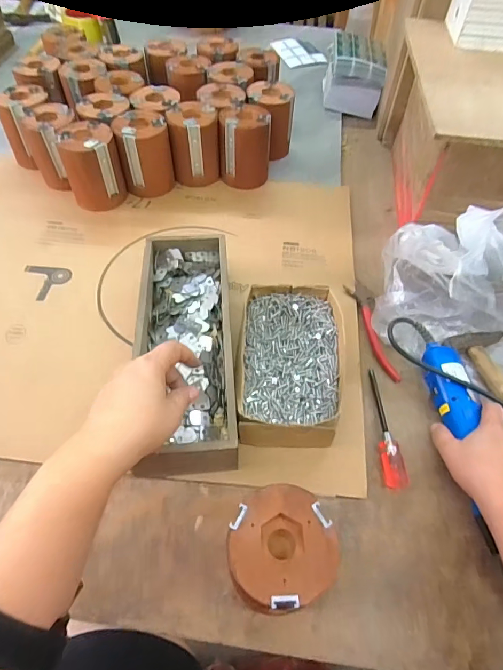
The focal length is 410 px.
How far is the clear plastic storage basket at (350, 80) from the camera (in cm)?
82.4
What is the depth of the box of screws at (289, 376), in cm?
45.1
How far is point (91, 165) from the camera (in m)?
0.571
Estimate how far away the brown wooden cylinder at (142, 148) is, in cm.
63.6
